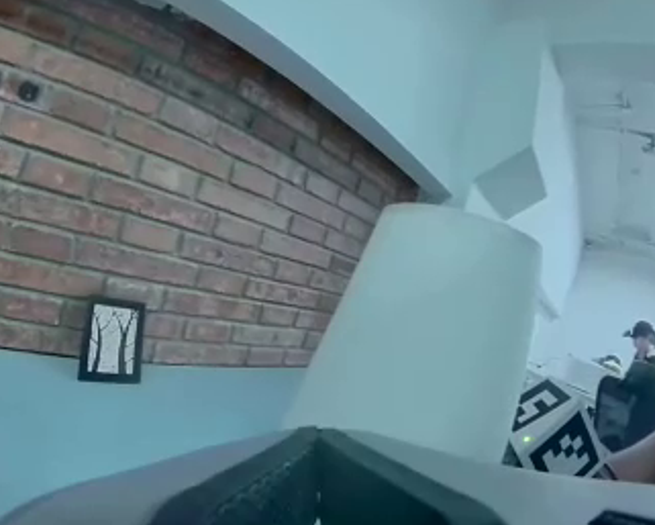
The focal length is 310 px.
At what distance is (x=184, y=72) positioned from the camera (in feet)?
1.678

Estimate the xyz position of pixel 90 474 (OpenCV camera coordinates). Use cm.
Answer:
(-29.1, 26.2, 27.2)

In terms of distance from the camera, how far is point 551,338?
14.542 ft

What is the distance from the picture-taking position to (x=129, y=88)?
455mm

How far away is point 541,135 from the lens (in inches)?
35.65

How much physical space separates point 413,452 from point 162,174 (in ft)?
1.998

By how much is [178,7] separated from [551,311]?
4.719 metres

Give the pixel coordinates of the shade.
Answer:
(427, 321)

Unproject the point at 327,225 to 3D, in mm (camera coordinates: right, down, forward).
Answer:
(0, -102, 846)

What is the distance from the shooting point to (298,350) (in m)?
0.879

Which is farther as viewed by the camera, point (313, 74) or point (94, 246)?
point (313, 74)

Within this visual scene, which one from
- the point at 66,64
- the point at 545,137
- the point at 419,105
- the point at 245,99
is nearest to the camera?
the point at 66,64

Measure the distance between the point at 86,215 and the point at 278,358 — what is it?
59.4cm

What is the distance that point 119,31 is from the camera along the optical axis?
410 millimetres

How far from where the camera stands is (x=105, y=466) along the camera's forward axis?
296mm

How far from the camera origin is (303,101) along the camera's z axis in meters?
0.700

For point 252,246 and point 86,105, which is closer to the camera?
point 86,105

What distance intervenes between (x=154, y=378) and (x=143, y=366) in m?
0.049
